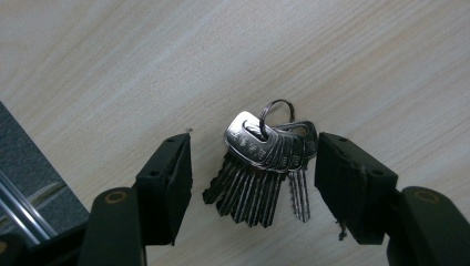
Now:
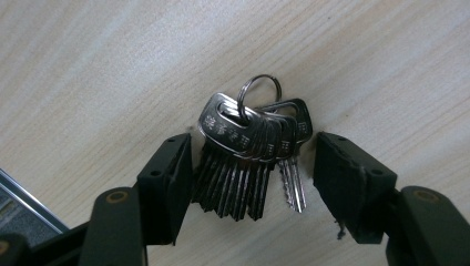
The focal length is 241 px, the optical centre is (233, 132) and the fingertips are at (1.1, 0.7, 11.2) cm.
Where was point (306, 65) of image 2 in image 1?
[315, 94]
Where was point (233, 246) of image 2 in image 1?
[244, 251]
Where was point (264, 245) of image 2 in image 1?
[272, 252]
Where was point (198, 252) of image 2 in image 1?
[212, 255]
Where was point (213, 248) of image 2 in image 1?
[225, 253]
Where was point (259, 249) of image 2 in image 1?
[268, 257]
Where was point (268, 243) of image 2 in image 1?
[276, 251]
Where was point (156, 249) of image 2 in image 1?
[172, 251]
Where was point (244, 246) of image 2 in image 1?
[254, 252]
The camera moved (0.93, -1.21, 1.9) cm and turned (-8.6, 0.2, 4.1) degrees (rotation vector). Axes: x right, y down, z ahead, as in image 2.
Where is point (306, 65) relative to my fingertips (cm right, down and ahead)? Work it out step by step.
Match in image 1: (315, 94)
Lens distortion: small
Without the rotation = (315, 94) rotated by (8.6, -0.2, -4.1) degrees = (313, 50)
Shift in y = 50 - 65 = -15 px
Pixels from centre = 50 - 132 = -82 px
Depth = (focal length · move down - pixels from centre · move ahead) / shift = (241 · (-1.21) - (-82) · 1.9) / (-15) = (-291.61 - (-155.8)) / (-15) = -135.81 / (-15) = 9.1 cm
Right of the camera = (x - centre x) · depth / focal length = (306 - 233) · 9.1 / 241 = 2.8 cm
Down from the camera = (y - centre y) · depth / focal length = (65 - 132) · 9.1 / 241 = -2.5 cm
From the fingertips = (right, down, depth) - fingertips = (2.8, -2.5, 9.1) - (1.1, 0.7, 11.2) = (1.7, -3.2, -2.1) cm
Would closing now pinch that exact spot? no
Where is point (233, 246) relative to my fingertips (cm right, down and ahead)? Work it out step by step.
Match in image 1: (244, 251)
Lens distortion: small
Without the rotation = (244, 251) rotated by (8.6, -0.2, -4.1) degrees = (249, 208)
Shift in y = 208 - 246 = -38 px
Pixels from centre = 208 - 132 = 76 px
Depth = (focal length · move down - pixels from centre · move ahead) / shift = (241 · (-1.21) - 76 · 1.9) / (-38) = (-291.61 - 144.4) / (-38) = -436.01 / (-38) = 11.5 cm
Right of the camera = (x - centre x) · depth / focal length = (233 - 233) · 11.5 / 241 = 0.0 cm
Down from the camera = (y - centre y) · depth / focal length = (246 - 132) · 11.5 / 241 = 5.4 cm
From the fingertips = (right, down, depth) - fingertips = (0.0, 5.4, 11.5) - (1.1, 0.7, 11.2) = (-1.1, 4.7, 0.3) cm
Would closing now pinch that exact spot? no
